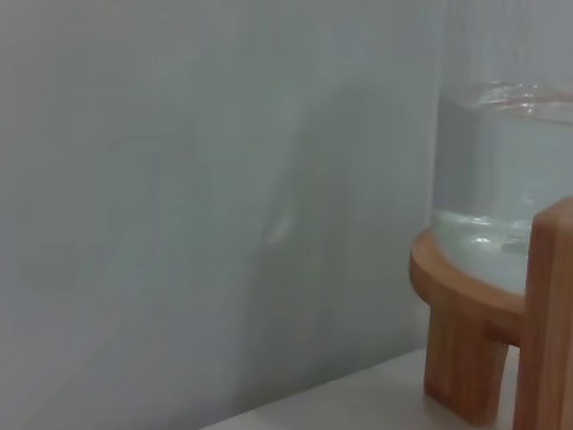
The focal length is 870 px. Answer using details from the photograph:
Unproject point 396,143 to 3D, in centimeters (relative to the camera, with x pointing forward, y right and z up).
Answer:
(46.2, 5.7, 3.8)

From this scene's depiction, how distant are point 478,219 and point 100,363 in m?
0.17

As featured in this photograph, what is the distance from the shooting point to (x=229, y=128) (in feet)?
1.27

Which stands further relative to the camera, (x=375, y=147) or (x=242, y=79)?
(x=375, y=147)

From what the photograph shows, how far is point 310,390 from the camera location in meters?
0.45

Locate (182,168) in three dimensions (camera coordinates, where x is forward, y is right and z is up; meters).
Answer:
(0.377, -0.045, 0.020)

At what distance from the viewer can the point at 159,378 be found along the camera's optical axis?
39.6cm

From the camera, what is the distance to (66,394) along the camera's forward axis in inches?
14.37

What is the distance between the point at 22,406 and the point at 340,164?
190 mm

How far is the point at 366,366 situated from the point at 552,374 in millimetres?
234

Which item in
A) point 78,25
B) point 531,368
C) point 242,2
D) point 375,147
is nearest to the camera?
point 531,368

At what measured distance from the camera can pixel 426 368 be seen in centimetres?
44.9

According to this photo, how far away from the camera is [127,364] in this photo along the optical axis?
382 millimetres

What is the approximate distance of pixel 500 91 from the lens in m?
0.34

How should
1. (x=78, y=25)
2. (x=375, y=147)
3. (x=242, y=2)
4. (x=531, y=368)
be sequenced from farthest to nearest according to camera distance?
1. (x=375, y=147)
2. (x=242, y=2)
3. (x=78, y=25)
4. (x=531, y=368)

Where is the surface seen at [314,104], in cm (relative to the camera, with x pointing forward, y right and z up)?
(41.8, 1.3, 5.3)

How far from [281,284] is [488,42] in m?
0.15

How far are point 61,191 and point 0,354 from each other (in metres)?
0.07

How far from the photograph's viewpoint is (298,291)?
441 millimetres

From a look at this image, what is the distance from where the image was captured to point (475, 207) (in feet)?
1.02

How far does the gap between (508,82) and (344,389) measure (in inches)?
7.39

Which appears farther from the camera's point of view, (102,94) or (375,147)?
(375,147)
